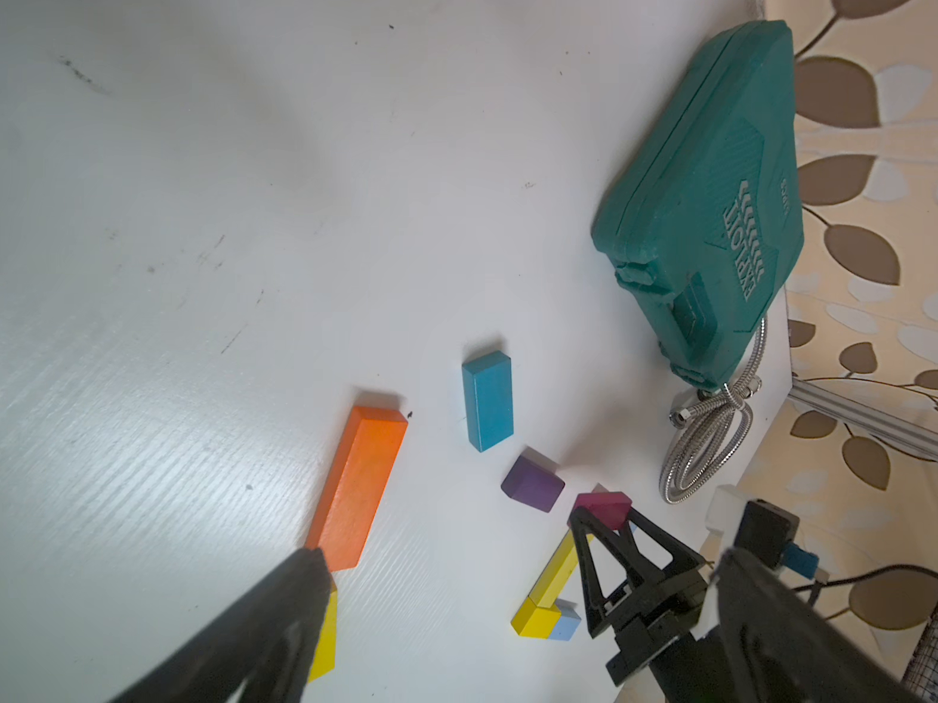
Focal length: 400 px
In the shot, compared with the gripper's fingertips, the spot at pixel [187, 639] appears lower.
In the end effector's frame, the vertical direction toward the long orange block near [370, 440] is down.
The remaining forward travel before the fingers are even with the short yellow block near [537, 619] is 7.0 inches.
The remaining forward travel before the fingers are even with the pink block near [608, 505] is 7.8 inches.
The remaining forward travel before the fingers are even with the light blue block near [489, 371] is 6.2 inches.
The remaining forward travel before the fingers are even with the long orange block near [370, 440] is 4.2 inches.
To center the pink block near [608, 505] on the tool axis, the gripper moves 3.1 inches right and 7.7 inches down.
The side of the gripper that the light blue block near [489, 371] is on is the left.
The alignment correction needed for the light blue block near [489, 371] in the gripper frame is 0.8 inches left and 1.6 inches down.
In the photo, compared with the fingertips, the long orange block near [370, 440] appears higher.
